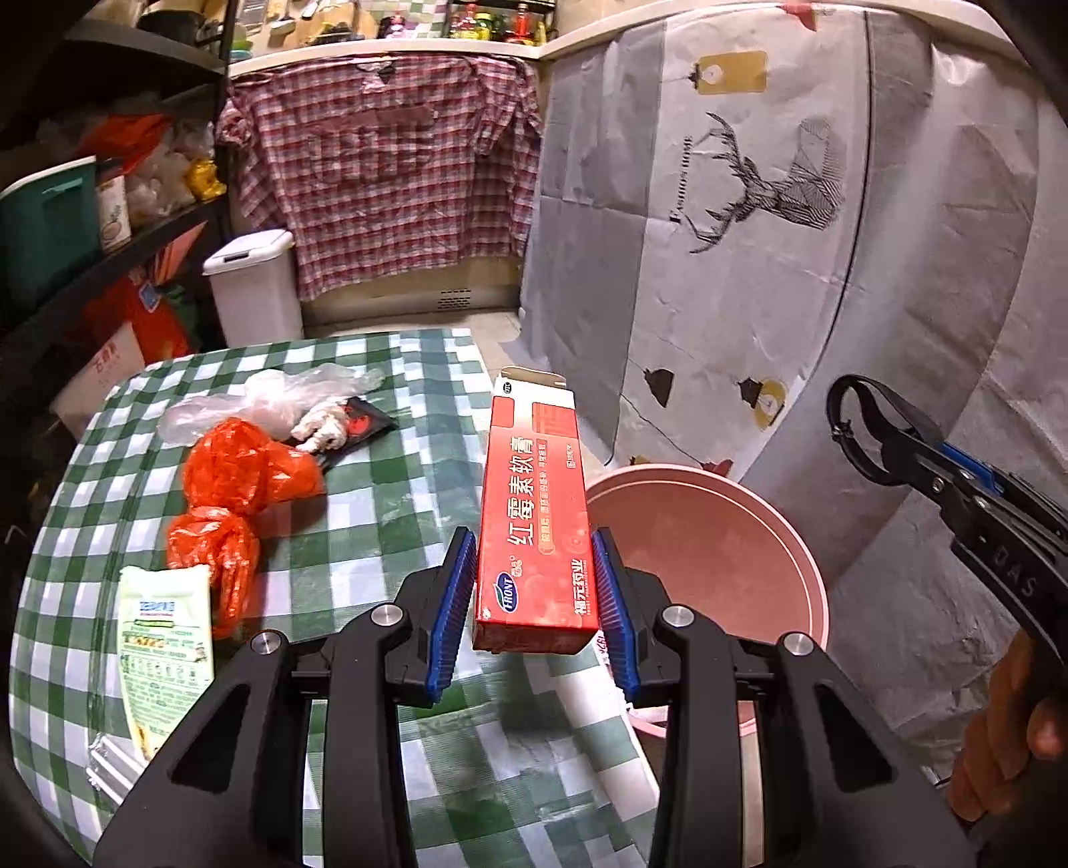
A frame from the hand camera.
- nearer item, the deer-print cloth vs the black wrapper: the black wrapper
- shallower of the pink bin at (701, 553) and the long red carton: the long red carton
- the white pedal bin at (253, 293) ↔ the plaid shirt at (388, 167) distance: 451 millimetres
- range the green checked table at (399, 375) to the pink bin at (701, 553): 359 millimetres
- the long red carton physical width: 33 millimetres
